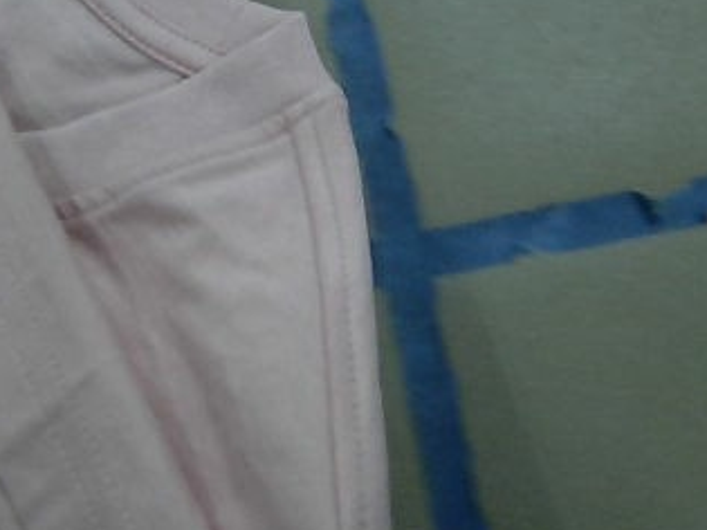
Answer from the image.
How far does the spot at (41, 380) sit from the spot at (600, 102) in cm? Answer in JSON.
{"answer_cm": 12.5}

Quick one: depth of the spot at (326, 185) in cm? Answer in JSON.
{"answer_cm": 20.1}

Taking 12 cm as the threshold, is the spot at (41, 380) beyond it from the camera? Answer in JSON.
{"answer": true}

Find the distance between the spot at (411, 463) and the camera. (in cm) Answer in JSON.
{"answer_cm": 19.7}

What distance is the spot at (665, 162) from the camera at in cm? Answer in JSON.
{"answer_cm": 21.1}

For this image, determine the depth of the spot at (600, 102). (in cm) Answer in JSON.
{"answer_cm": 21.5}

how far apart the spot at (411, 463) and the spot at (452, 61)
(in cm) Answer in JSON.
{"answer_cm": 8.3}

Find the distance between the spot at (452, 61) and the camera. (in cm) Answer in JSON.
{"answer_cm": 21.9}

